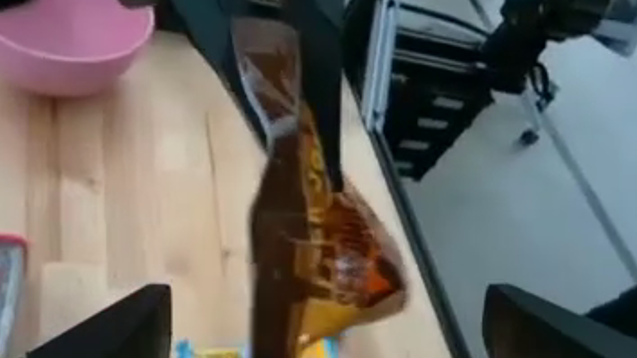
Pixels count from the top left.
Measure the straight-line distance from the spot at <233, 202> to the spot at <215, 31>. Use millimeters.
370 mm.
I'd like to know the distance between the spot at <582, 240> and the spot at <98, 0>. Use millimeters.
2109 mm.
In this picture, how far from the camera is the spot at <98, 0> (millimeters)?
506 mm.
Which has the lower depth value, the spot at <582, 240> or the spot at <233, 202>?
The spot at <233, 202>.
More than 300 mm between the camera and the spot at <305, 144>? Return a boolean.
False
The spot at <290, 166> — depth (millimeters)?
126 mm.
